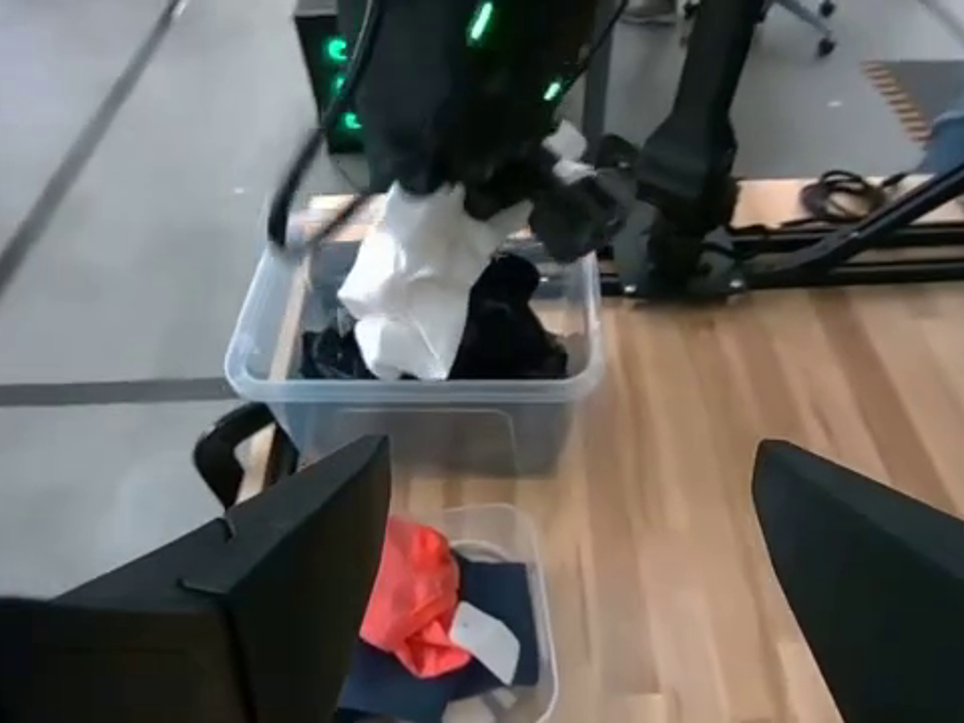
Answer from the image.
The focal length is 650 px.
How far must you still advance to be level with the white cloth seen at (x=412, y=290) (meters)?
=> 0.316 m
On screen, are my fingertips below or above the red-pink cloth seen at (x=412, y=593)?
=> above
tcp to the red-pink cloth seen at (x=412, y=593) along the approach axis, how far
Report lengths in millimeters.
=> 229 mm
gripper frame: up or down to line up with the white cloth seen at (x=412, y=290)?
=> down
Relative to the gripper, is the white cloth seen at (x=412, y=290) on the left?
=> yep
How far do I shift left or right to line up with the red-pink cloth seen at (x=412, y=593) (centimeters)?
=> 7.5 cm to the left
